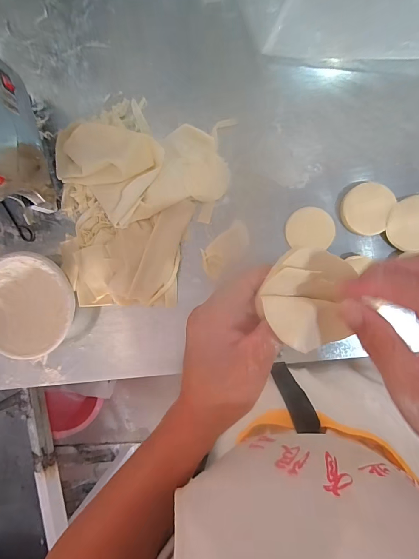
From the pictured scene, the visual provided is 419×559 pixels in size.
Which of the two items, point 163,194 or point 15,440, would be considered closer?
point 163,194

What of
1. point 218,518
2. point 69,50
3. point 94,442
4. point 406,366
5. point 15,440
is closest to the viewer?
point 406,366

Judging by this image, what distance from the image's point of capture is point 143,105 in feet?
2.029

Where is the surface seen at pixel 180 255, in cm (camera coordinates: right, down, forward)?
(-5.5, -4.5, 60.9)

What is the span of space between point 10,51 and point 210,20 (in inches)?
15.87

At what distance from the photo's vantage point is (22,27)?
0.654 m

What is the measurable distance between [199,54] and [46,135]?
1.113 feet

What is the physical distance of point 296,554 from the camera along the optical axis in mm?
188

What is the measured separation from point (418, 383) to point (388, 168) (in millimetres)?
508

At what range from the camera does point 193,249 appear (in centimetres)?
60.9

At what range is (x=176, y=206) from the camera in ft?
1.964

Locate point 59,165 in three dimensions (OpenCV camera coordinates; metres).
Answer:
(-0.287, -0.218, 0.619)

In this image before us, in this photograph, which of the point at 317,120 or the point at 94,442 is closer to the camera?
the point at 317,120

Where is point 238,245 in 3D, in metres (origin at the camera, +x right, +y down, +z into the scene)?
(0.054, -0.063, 0.607)

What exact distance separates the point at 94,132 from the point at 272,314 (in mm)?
500

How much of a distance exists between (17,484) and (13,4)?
126.7 centimetres

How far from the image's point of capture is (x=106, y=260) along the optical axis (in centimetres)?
58.8

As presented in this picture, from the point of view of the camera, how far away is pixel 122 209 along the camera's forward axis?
1.867 ft

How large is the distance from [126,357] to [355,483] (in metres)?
0.486

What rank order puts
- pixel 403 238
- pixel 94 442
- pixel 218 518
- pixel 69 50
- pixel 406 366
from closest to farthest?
pixel 406 366 → pixel 218 518 → pixel 403 238 → pixel 69 50 → pixel 94 442

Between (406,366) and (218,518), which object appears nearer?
(406,366)

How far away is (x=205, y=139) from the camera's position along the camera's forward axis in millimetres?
599

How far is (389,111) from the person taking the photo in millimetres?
576
